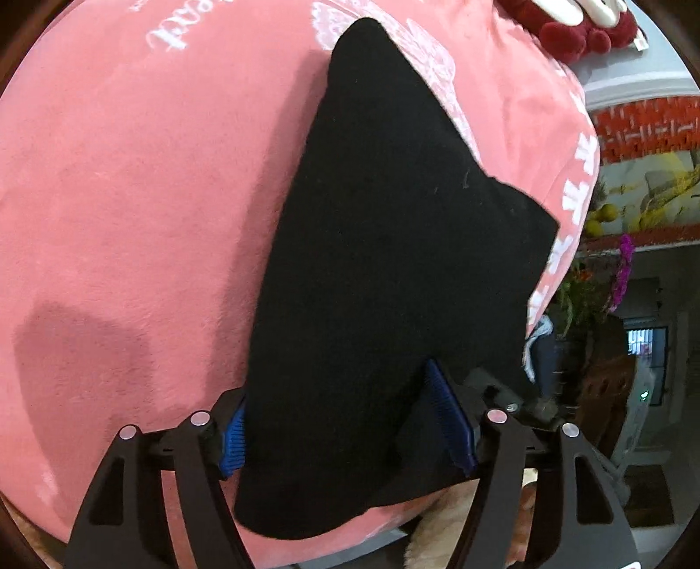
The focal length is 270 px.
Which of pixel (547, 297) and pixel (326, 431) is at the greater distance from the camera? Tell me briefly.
Out of pixel (547, 297) and pixel (326, 431), the one further from the camera is pixel (547, 297).
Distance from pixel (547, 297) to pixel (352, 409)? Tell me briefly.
The direct distance between pixel (352, 409) and pixel (547, 297) works out to 709 mm.
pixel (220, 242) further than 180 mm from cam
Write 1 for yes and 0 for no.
0
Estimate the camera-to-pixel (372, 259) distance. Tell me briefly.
The depth of pixel (372, 259) is 116 mm.
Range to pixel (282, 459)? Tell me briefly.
Along the camera's viewing axis, pixel (282, 459) is 97 mm out.
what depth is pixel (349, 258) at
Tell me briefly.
In this image, the depth of pixel (349, 258) is roughly 112 mm.
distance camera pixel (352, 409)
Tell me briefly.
Relative to the camera, pixel (352, 409) sits at a depth of 113 mm.
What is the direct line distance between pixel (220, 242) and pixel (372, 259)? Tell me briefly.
The vector from pixel (220, 242) to pixel (372, 259) has a length of 67 mm.
